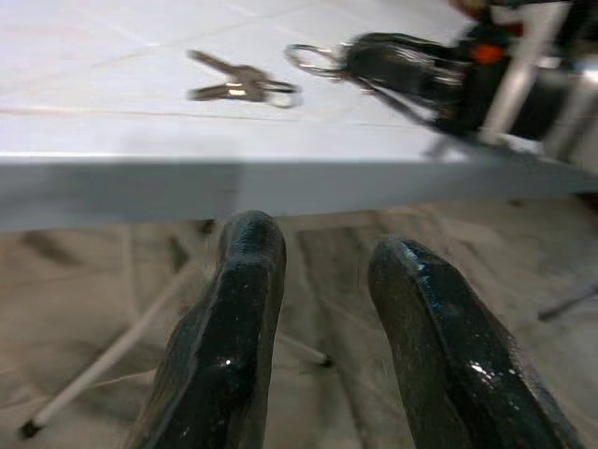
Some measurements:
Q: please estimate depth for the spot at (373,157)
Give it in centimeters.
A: The depth is 20.2 cm.
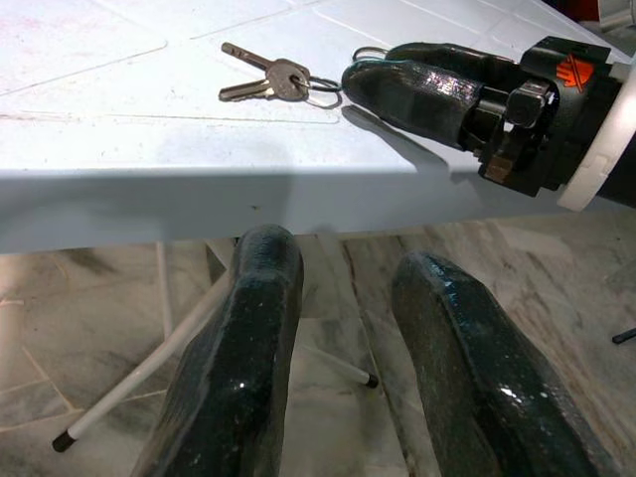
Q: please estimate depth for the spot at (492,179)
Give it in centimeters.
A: The depth is 16.3 cm.
